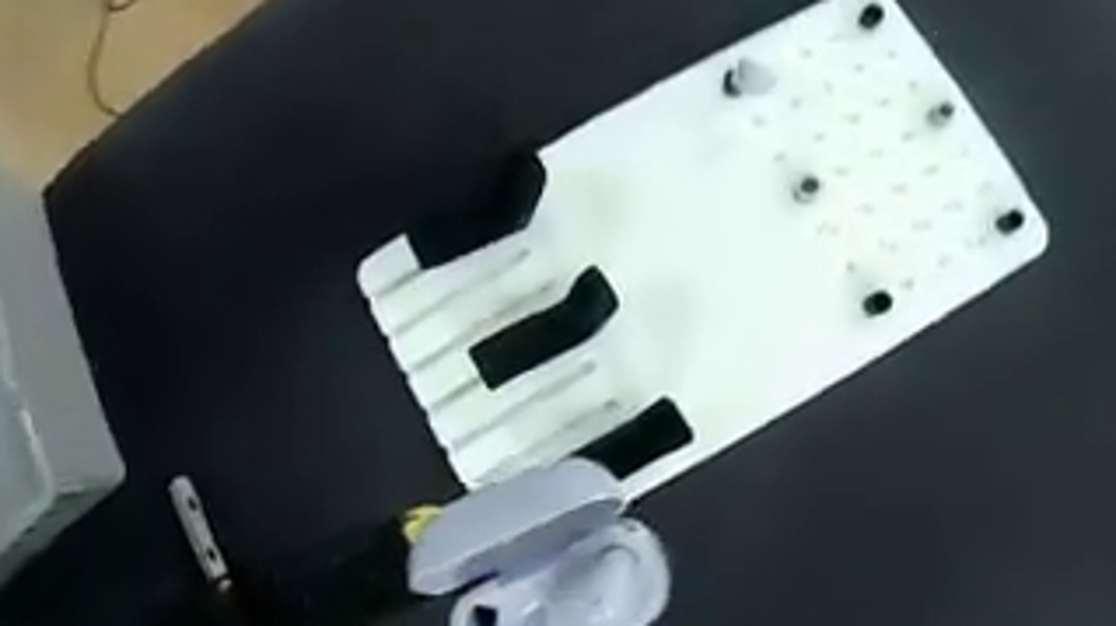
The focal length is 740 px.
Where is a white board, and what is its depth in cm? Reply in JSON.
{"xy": [746, 218], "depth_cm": 32.2}
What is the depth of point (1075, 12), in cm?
32.6
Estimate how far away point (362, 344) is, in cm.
33.3
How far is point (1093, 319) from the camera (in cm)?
32.4
